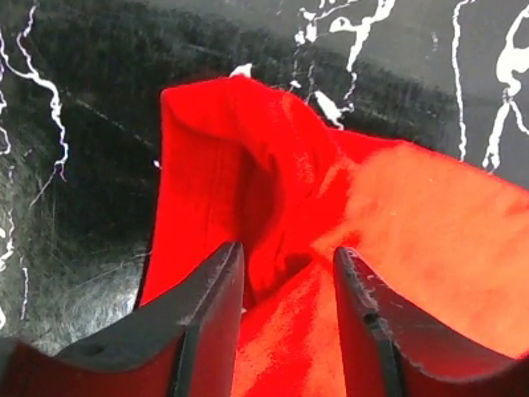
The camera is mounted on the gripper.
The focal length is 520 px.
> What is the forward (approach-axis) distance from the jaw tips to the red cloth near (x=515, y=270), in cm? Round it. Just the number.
3
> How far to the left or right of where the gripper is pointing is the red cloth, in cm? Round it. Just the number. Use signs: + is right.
9
